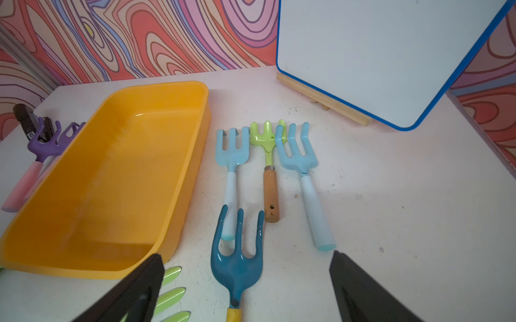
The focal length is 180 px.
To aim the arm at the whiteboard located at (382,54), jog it 188 mm to the right and 100 mm up.
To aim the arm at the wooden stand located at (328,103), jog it 150 mm to the right and 24 mm up.
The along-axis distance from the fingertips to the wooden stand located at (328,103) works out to 298 mm.
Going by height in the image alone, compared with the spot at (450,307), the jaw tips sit higher.
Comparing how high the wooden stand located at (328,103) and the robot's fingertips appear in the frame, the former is higher.
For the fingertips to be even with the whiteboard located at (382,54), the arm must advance 233 mm.
